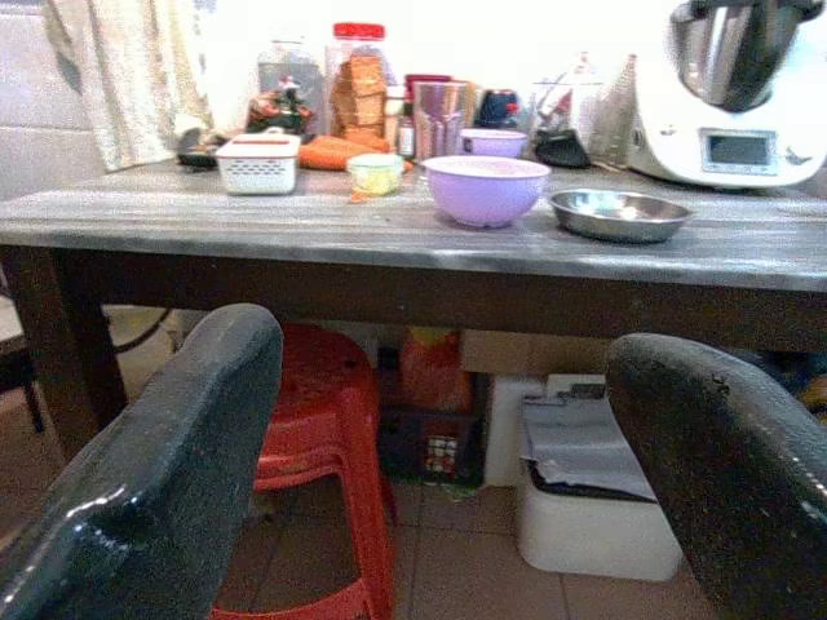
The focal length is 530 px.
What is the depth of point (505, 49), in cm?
105.4
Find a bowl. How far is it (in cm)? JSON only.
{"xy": [481, 190], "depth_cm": 54.6}
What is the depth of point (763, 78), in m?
0.795
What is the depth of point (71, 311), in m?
0.607
